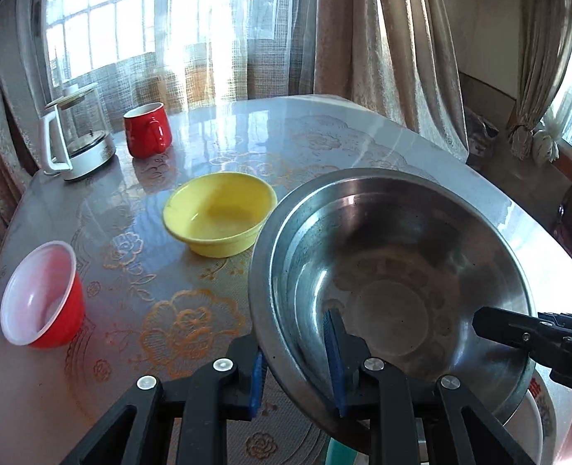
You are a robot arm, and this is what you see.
Of the spot at column 384, row 47 and the spot at column 360, row 411, the one farther from the camera is the spot at column 384, row 47.
Measured point to point, the spot at column 360, row 411 and the spot at column 276, row 415 are 120 mm apart.
The distance between the lens and the spot at column 173, row 91 is 760 mm.
The spot at column 132, row 233 lies at roughly 274 mm from the camera.
Looking through the camera, the spot at column 276, row 415 is about 148 mm away.
Checking the spot at column 156, row 442 against the spot at column 322, row 169, the one with less depth is the spot at column 156, row 442.
